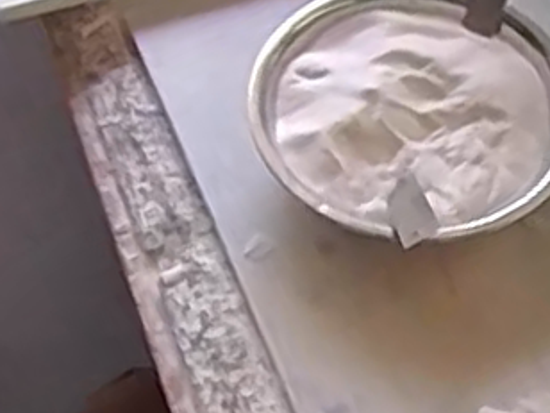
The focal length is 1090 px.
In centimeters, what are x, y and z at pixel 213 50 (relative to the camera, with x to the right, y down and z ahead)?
(-3.2, -8.1, 58.6)

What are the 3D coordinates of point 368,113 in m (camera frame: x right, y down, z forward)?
(0.043, -0.043, 0.506)

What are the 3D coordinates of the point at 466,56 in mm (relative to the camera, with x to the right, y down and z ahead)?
(93, -73, 532)

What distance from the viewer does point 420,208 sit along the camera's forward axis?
0.481 m

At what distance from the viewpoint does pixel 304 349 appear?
1.594 ft

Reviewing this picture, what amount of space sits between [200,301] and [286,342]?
1.87 inches

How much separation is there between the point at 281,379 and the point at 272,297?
0.130ft

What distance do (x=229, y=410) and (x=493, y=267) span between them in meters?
0.136

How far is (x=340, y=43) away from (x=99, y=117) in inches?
5.16

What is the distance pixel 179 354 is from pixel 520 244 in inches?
6.49

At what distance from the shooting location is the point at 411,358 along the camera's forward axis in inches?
18.70

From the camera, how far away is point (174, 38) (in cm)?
59.5

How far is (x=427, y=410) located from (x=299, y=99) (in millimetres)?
161

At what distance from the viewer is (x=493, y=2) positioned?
21.28 inches

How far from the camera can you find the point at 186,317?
0.508 meters

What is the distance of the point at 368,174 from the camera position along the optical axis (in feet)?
1.625

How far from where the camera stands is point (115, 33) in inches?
23.87

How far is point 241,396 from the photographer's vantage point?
0.483m
